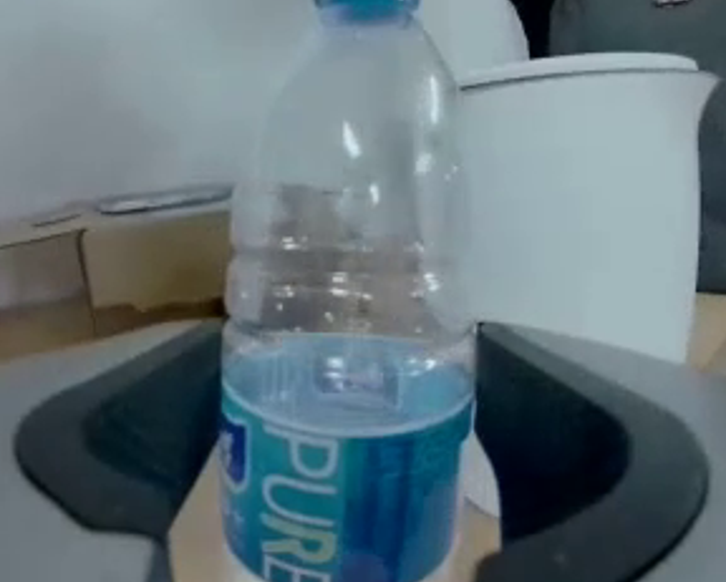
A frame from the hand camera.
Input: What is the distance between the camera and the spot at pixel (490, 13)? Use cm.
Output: Roughly 29 centimetres.
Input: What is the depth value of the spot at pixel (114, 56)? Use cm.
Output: Roughly 39 centimetres.
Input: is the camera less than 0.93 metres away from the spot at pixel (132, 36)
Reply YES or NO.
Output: YES.
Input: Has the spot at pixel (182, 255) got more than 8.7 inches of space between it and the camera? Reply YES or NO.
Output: YES.
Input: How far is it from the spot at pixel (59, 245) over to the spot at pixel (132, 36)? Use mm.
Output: Roughly 306 millimetres.
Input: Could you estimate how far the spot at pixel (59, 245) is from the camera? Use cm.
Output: Roughly 42 centimetres.
